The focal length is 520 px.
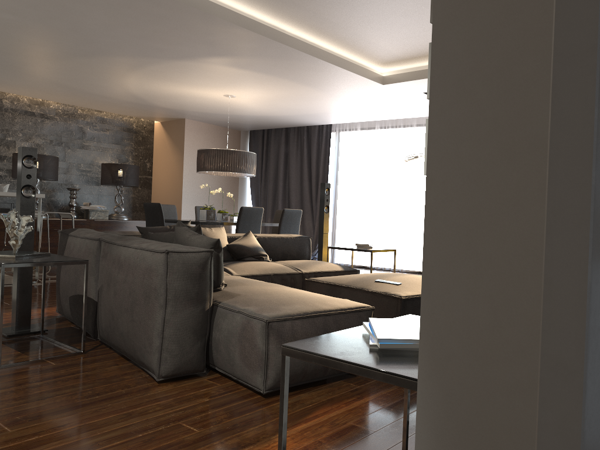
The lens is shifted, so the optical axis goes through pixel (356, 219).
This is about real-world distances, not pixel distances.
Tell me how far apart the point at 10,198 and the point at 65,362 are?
6156mm

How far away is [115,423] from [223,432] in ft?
1.50

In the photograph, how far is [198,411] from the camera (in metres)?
2.27

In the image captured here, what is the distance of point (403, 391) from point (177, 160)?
759 cm

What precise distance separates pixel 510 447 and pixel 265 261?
4213 millimetres

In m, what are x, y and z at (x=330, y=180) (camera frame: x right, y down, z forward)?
(-0.48, -0.73, 9.56)

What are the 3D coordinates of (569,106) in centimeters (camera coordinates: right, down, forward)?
(14, -7, 34)

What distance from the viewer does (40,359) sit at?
2888 millimetres

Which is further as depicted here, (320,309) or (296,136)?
(296,136)

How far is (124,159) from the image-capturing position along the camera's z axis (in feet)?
30.1

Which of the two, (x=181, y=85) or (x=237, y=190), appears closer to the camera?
(x=181, y=85)

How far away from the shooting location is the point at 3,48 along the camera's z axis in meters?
5.39

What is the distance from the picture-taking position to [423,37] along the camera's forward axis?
16.7 ft

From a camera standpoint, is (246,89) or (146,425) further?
(246,89)

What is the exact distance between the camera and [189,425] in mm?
2114

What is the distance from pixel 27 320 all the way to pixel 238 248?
168 cm

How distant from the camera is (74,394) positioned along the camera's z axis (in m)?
2.42

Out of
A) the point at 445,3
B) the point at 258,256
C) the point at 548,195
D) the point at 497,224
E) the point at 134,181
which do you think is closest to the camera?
the point at 548,195

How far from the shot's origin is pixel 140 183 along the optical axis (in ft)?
30.9

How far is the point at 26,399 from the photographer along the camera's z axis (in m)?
2.32

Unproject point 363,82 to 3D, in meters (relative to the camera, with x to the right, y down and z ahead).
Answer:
(0.08, -1.64, 6.14)

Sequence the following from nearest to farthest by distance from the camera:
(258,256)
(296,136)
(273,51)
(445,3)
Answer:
(445,3), (258,256), (273,51), (296,136)

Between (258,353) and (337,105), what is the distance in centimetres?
548
